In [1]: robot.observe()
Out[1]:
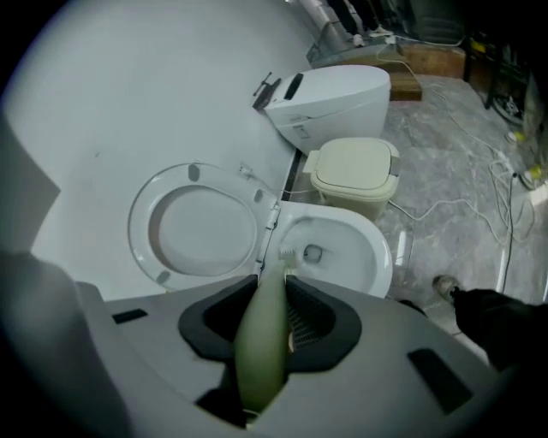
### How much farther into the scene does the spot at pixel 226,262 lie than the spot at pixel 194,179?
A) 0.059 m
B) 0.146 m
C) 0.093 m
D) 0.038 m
C) 0.093 m

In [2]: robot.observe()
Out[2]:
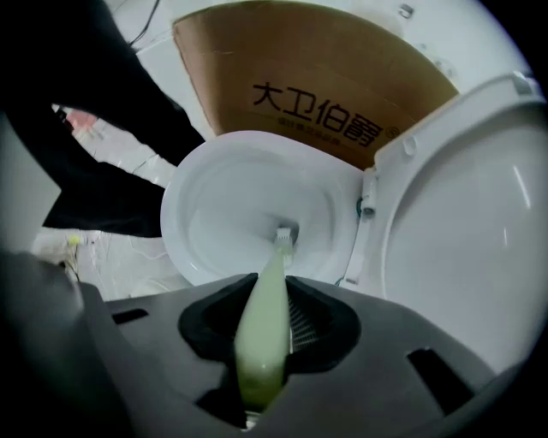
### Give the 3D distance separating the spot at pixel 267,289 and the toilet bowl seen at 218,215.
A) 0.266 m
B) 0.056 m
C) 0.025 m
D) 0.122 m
A) 0.266 m

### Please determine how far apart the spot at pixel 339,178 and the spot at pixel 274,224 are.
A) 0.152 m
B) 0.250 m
B) 0.250 m

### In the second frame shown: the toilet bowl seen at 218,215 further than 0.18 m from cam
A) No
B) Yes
B) Yes

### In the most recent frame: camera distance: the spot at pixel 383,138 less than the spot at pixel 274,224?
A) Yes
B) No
A) Yes

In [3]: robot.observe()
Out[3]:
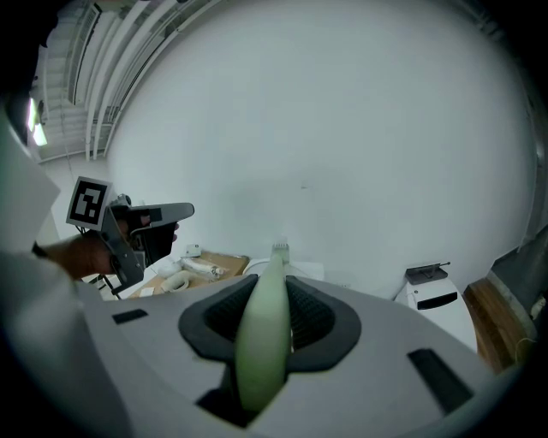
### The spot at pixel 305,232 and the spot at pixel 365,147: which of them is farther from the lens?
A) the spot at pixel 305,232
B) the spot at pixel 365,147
A) the spot at pixel 305,232

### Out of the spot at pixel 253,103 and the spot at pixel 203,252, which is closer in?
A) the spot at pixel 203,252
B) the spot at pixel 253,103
B) the spot at pixel 253,103

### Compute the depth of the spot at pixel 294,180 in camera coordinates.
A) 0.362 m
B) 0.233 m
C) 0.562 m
C) 0.562 m

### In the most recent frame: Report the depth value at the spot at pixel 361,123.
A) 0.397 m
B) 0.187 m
A) 0.397 m

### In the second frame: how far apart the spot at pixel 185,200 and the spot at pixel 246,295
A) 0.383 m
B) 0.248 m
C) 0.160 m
B) 0.248 m

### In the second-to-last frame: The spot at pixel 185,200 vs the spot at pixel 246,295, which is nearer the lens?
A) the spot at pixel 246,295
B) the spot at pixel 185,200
A) the spot at pixel 246,295

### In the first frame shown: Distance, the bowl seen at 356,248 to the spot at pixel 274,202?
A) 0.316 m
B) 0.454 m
A) 0.316 m

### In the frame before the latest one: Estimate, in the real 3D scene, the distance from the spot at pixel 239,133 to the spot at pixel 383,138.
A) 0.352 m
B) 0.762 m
A) 0.352 m

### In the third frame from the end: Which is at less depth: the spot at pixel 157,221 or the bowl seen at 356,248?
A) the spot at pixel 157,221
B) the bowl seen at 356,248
A) the spot at pixel 157,221

